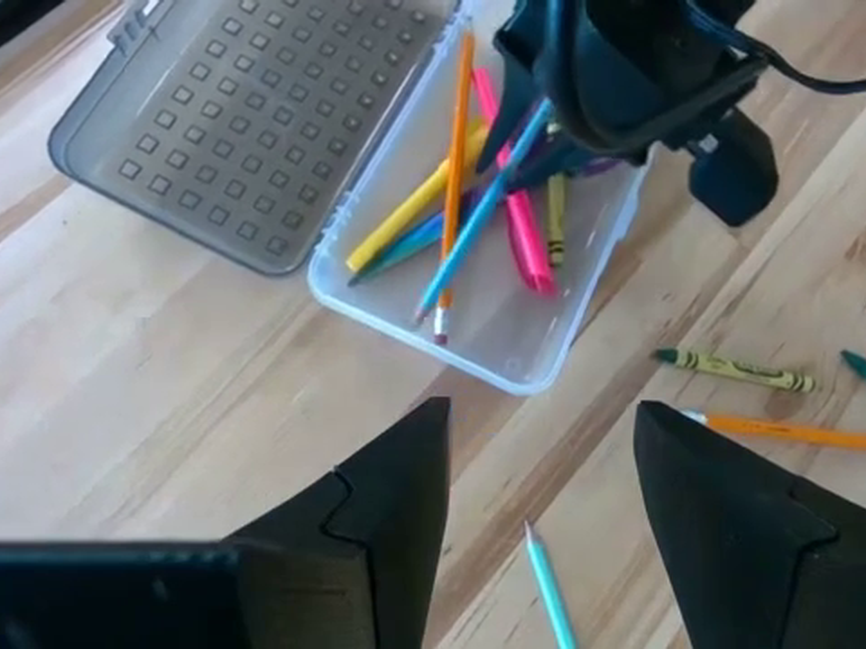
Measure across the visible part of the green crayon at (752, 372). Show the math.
Physical size ≈ 9.4 cm
Opposite edges: (654, 353), (818, 386)
Apparent size = √((818 - 654)² + (386 - 353)²) = 167 px
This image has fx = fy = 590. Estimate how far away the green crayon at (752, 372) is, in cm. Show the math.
Distance from the camera = focal length · physical size / apparent size = 590 · 9.4 / 167 = 33.2 cm
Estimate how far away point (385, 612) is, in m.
0.066
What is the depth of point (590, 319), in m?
0.326
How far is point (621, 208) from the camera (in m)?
0.338
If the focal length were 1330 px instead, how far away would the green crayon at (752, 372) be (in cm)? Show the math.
Distance from the camera = focal length · physical size / apparent size = 1330 · 9.4 / 167 = 74.9 cm
